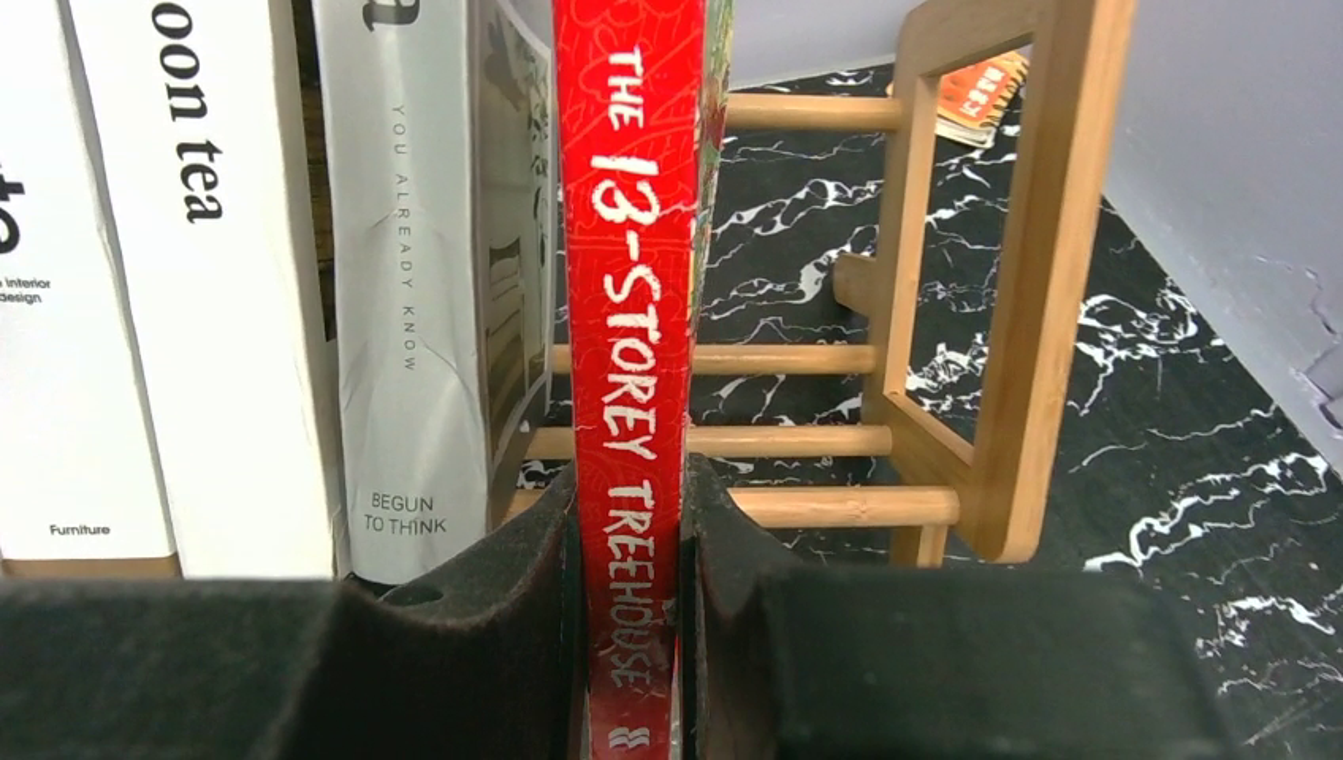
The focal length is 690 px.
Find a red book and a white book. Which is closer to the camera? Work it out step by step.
Red book: at (640, 62), depth ≈ 7.1 cm
White book: at (189, 59), depth ≈ 15.2 cm
Comparison: 7.1 < 15.2
Closer to the camera: red book
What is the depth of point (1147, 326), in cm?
42.2
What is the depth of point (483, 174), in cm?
17.4
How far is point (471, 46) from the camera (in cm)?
16.0
